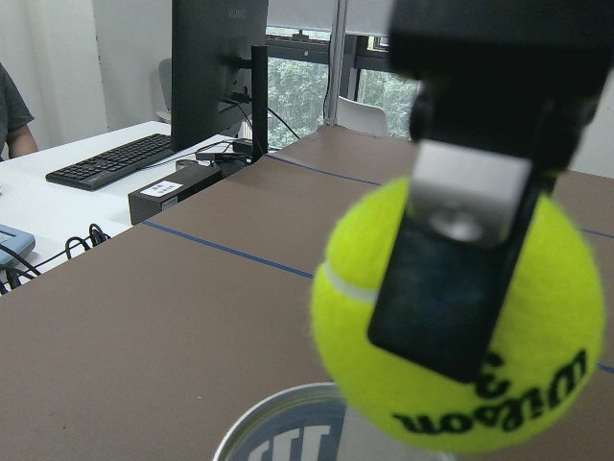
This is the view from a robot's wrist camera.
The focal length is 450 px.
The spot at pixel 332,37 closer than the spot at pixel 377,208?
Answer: no
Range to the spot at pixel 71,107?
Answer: around 216.4 centimetres
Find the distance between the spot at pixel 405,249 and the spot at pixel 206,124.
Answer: around 99.5 centimetres
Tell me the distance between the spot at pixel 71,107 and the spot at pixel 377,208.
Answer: around 244.2 centimetres
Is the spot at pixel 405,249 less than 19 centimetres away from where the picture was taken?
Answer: yes
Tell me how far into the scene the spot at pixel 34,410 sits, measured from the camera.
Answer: around 38.9 centimetres
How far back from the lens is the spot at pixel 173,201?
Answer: around 89.9 centimetres
